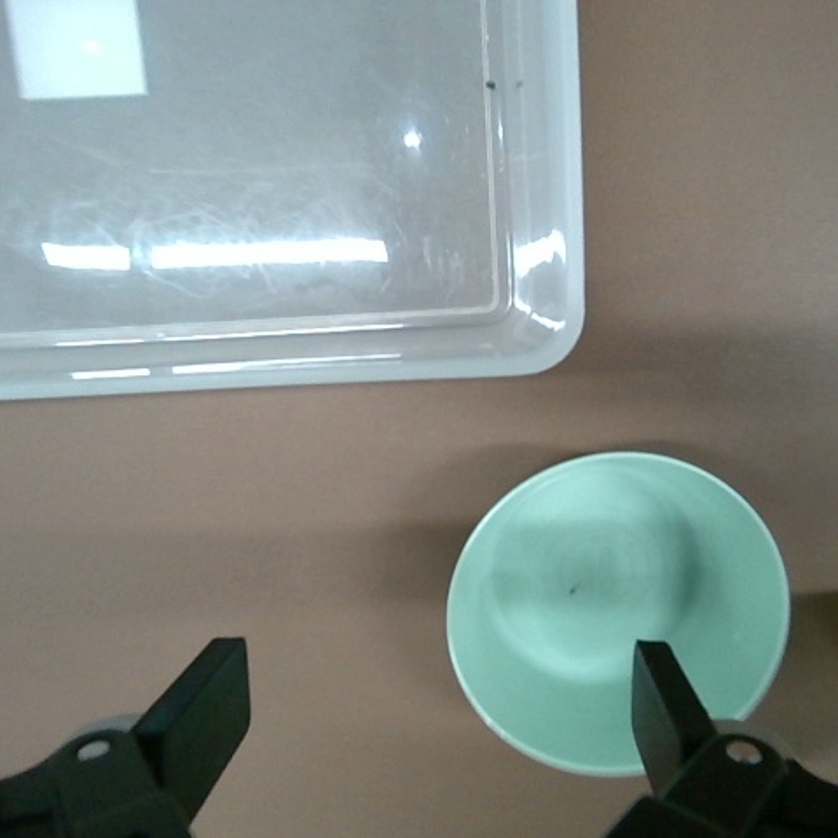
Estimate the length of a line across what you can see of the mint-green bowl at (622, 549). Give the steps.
Physical size: about 11.9 cm
Edge pixels: (464, 691), (765, 528)
Size in the image = sqrt((765 - 464)^2 + (691 - 528)^2) = 342 px
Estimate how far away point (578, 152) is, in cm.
15.9
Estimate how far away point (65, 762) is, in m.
0.103
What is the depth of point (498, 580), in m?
0.275
